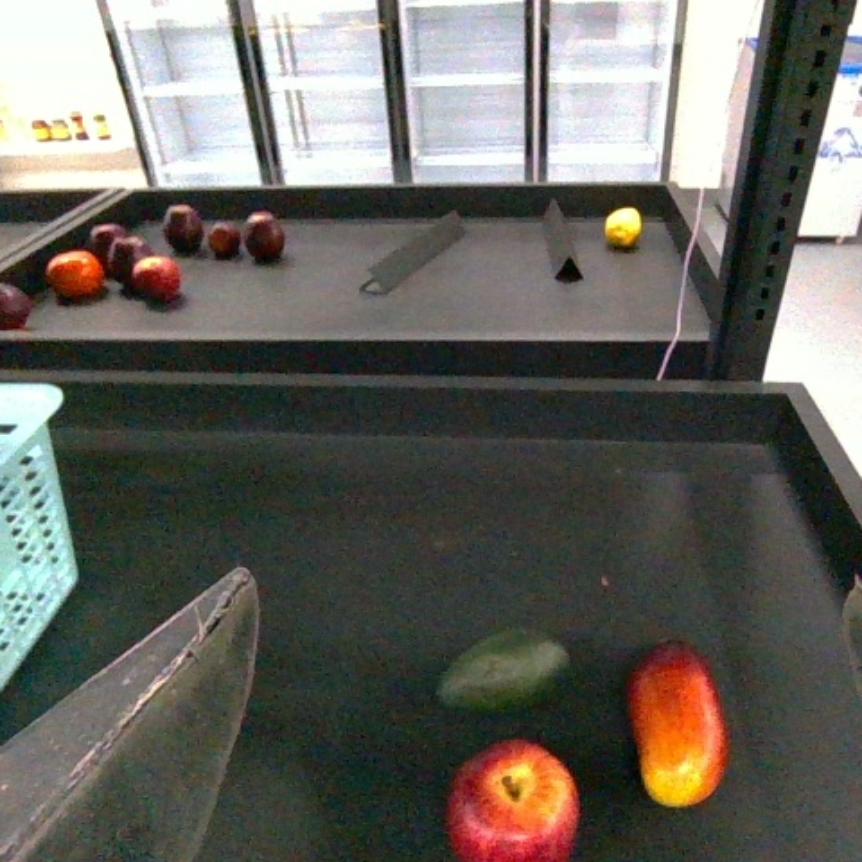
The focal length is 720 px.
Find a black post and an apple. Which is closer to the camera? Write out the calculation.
Black post: at (760, 178), depth ≈ 70.2 cm
Apple: at (510, 801), depth ≈ 41.3 cm
Comparison: 41.3 < 70.2
Closer to the camera: apple
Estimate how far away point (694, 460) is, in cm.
79.8
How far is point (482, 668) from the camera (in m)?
0.512
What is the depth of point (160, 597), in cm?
62.7
